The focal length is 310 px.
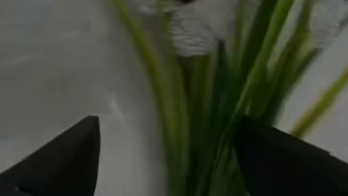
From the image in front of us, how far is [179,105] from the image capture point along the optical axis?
0.129 metres

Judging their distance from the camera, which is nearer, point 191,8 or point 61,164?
point 61,164

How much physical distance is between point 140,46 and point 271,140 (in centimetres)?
6.4

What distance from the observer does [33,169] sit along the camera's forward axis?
6.5 centimetres

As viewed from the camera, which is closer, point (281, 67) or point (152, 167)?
point (281, 67)

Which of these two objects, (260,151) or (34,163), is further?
(260,151)

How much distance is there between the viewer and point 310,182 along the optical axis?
69 millimetres

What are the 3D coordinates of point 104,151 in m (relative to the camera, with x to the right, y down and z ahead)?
(-0.031, 0.023, 0.136)

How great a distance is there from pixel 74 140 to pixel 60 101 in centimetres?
4.4

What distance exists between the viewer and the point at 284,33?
12.7cm

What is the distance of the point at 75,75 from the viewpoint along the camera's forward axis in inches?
4.64

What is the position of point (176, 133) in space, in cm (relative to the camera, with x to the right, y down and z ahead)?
(0.1, 1.4, 13.2)

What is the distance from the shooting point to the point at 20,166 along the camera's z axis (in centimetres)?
6.6

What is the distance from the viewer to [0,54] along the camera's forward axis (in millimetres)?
104

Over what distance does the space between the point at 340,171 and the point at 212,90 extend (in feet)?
0.201

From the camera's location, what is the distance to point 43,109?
0.385 feet

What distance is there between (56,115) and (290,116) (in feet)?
0.382

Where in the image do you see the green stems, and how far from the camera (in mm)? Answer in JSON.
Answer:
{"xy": [215, 119], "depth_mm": 129}
